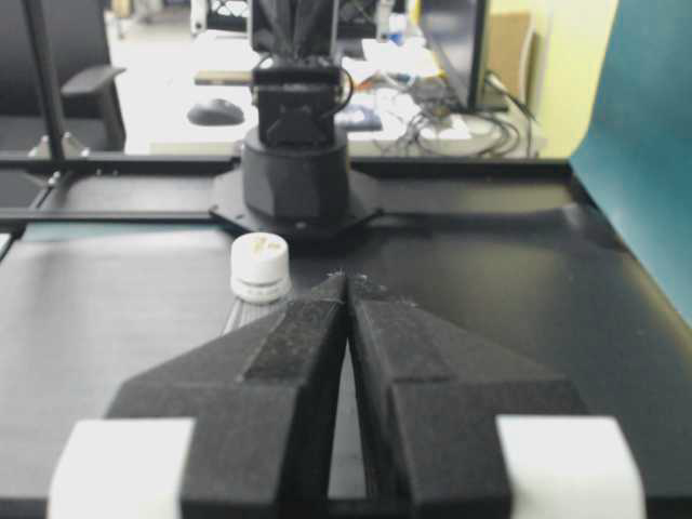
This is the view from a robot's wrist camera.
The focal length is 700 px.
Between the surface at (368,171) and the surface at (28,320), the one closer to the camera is the surface at (28,320).
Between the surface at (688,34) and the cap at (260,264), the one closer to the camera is the cap at (260,264).
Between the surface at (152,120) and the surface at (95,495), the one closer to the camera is the surface at (95,495).
